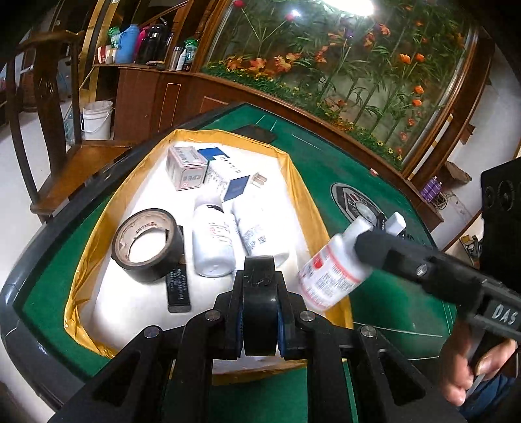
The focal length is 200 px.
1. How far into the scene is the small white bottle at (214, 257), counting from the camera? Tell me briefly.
Looking through the camera, the small white bottle at (214, 257) is about 0.141 m away.
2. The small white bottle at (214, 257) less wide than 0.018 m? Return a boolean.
false
